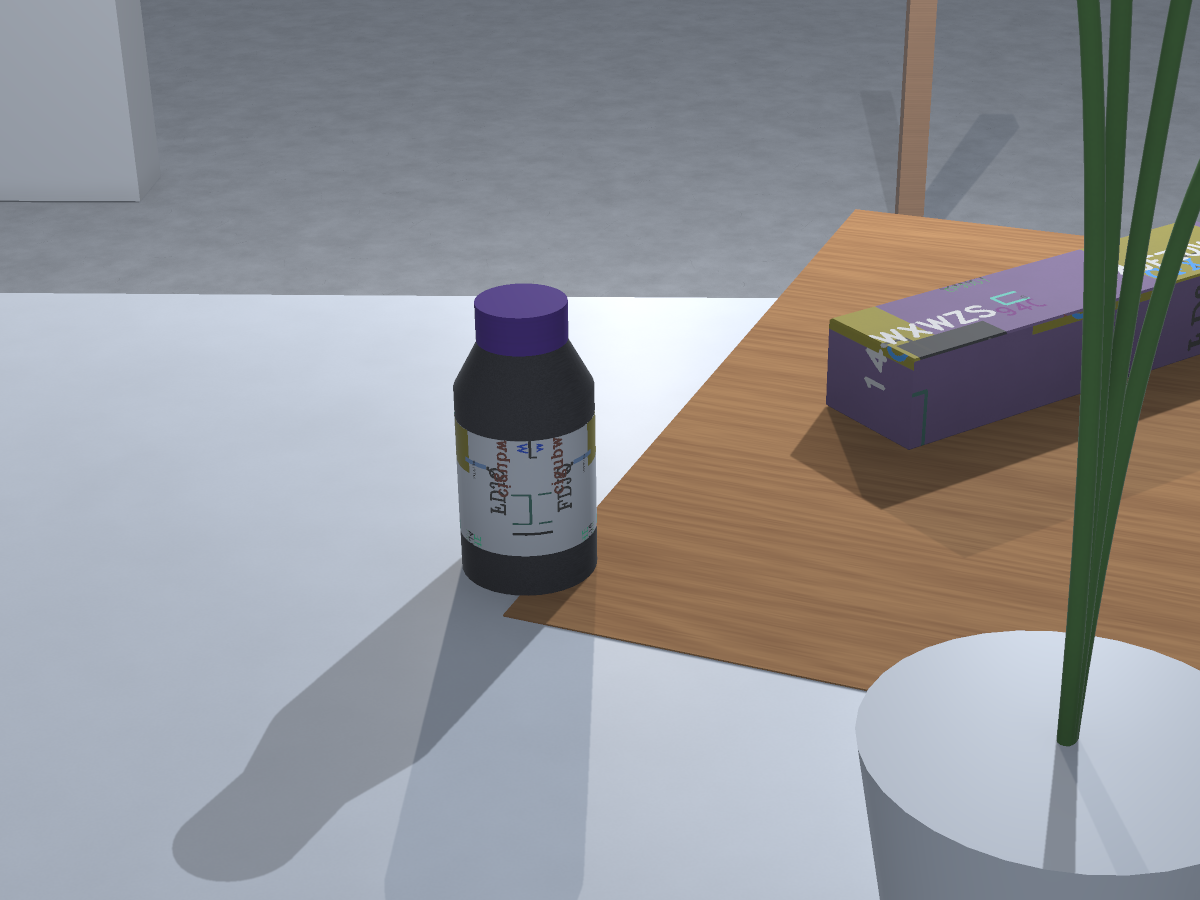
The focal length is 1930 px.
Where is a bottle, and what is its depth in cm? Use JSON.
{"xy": [525, 446], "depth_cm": 61.3}
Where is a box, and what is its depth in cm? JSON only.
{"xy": [990, 345], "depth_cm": 73.3}
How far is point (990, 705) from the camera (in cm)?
43.1
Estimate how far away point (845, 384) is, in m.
0.753
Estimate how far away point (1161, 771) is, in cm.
40.8
